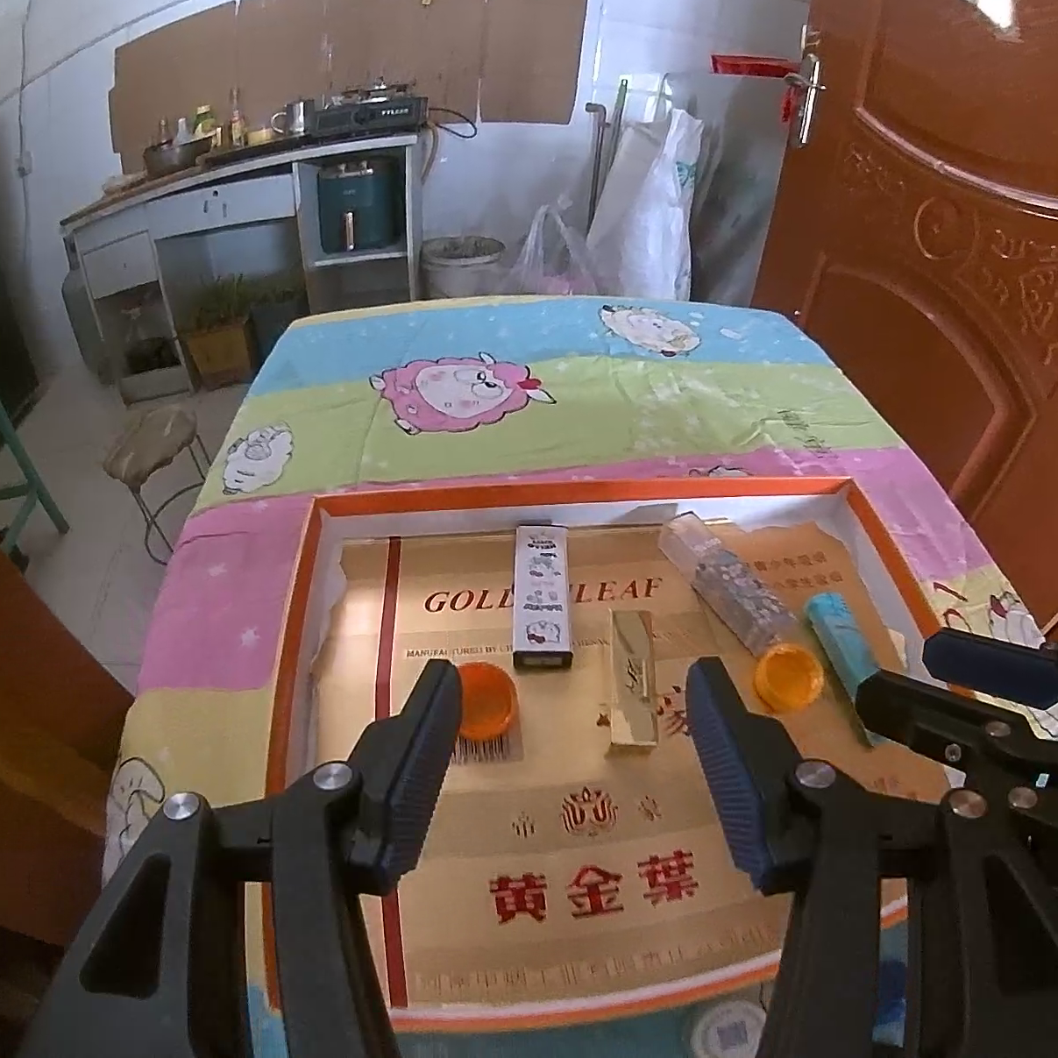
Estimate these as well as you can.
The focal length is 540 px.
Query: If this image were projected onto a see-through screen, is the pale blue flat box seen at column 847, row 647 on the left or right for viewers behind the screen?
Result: Left.
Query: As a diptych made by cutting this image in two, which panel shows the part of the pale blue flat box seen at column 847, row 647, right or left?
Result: Right.
